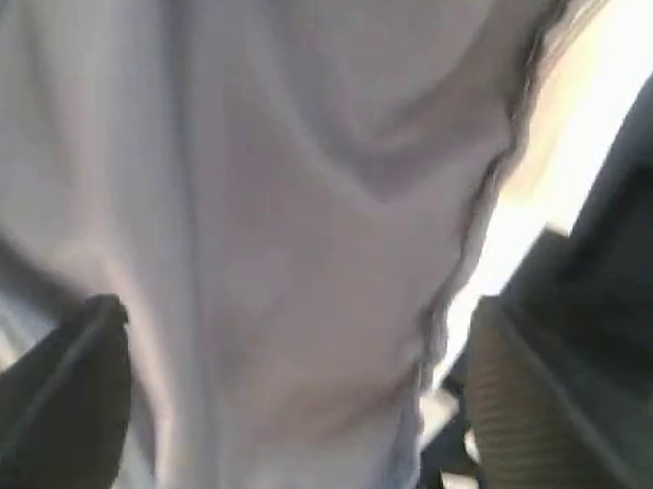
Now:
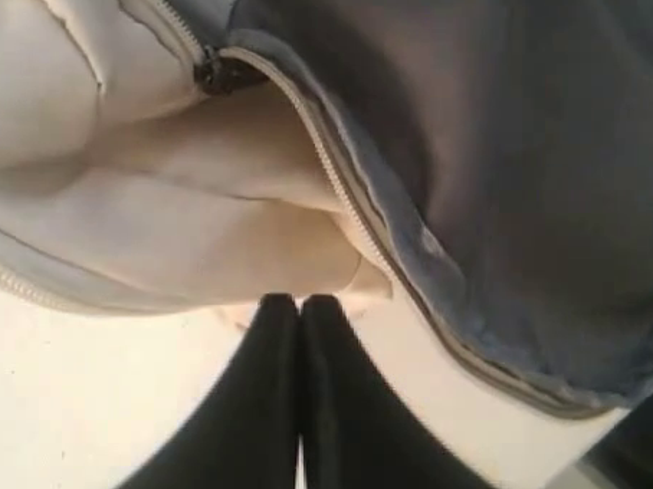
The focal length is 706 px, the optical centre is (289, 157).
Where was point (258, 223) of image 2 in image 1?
hidden
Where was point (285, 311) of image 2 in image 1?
on the gripper
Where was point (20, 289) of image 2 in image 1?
out of view
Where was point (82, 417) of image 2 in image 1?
out of view
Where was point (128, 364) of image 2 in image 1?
out of view
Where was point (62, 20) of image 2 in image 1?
out of view
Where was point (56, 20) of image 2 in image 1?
out of view
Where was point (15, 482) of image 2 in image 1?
out of view
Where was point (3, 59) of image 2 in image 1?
out of view
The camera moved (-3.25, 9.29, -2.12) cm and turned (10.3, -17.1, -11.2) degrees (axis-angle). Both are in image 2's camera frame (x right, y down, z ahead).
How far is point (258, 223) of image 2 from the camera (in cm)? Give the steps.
Same point in image 1: hidden, so can't triangulate
Depth by eye ≈ 21.0 cm
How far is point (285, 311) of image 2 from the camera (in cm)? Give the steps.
Same point in image 1: it moves with the camera, so can't triangulate
Depth by eye ≈ 10.7 cm
